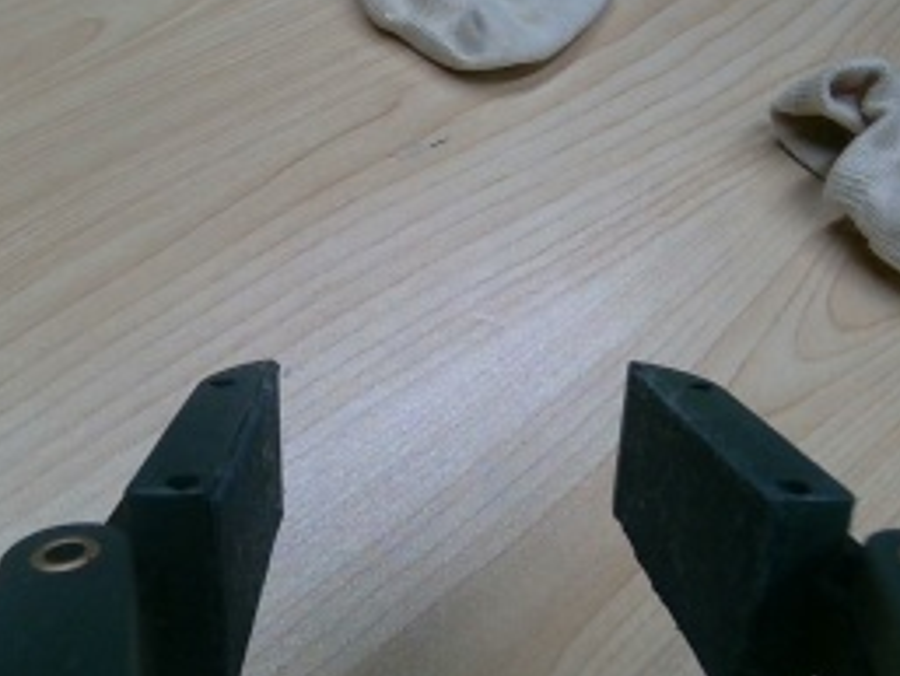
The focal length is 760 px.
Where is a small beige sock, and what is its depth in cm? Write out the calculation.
Position in the image: (488, 12)
Edge pixels: (369, 14), (597, 14)
Size in the image = 597 − 369 = 228 px
Real size ≈ 7.2 cm
Depth = focal length × real size / size in the image = 760 × 7.2 / 228 = 24.0 cm
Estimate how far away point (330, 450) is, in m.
0.159
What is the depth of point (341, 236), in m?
0.194
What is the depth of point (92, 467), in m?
0.156
